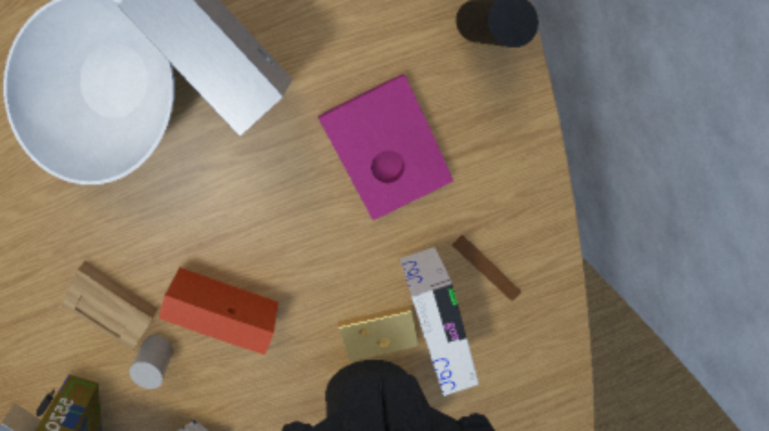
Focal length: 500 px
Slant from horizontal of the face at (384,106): 0°
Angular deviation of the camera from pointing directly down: 22°
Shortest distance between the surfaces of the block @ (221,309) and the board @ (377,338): 5.4cm
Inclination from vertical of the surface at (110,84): 90°
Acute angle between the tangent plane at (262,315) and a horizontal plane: 90°
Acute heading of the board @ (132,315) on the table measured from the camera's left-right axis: 39°
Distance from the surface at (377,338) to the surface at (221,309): 13.5cm
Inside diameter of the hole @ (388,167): 2.5cm
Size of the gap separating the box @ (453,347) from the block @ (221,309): 10.7cm
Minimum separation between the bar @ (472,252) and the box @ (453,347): 1.4cm
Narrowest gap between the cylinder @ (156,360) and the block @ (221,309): 5.3cm
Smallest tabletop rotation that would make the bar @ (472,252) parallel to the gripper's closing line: 44°
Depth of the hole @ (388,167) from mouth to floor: 1.1cm
